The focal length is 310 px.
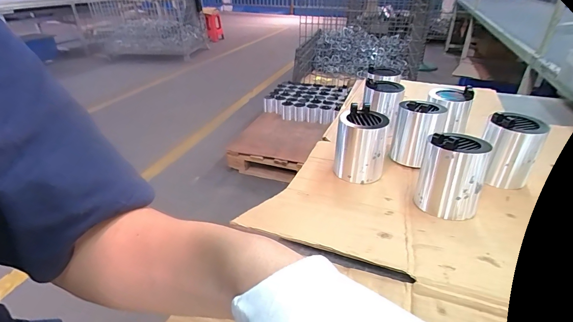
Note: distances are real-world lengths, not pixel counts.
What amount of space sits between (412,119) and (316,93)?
6.647 feet

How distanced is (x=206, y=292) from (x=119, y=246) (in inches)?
3.51

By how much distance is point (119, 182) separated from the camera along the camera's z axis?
228mm

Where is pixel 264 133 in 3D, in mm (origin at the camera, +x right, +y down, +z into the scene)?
(-153, -196, 2214)

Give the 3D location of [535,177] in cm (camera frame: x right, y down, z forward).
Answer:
(45.6, 2.9, 57.5)

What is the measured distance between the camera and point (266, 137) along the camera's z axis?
84.60 inches

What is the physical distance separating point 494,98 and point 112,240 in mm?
1121

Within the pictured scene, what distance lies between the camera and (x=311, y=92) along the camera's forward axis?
256.7 cm

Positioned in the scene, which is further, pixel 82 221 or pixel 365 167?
pixel 365 167

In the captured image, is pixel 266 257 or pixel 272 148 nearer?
pixel 266 257

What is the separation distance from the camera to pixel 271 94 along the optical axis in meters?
2.669

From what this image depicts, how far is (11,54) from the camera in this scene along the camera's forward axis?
0.657ft

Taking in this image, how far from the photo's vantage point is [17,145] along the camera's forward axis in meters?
0.185

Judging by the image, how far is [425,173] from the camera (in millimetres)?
488

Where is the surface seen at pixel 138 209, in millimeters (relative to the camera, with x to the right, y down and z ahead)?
(-112, 37, 237)

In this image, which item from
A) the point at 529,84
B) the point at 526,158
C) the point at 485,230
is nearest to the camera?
the point at 485,230

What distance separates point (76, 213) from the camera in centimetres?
20.6

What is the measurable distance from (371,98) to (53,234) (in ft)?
2.143

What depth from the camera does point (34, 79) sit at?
0.211m

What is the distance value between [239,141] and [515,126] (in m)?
1.643

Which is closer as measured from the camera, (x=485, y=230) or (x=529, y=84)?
(x=485, y=230)

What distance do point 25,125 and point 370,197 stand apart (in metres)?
0.480

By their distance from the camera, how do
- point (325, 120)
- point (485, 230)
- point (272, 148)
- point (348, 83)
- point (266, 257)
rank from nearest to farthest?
point (266, 257), point (485, 230), point (272, 148), point (325, 120), point (348, 83)
